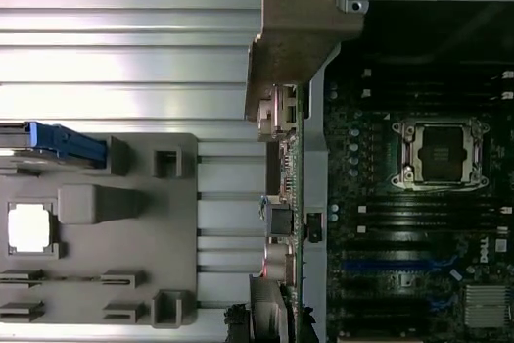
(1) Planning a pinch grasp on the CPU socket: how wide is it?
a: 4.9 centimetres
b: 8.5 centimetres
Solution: b
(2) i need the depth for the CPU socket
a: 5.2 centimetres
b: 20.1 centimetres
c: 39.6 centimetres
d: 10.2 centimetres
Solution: c
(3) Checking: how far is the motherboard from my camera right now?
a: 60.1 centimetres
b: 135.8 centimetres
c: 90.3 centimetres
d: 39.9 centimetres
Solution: d
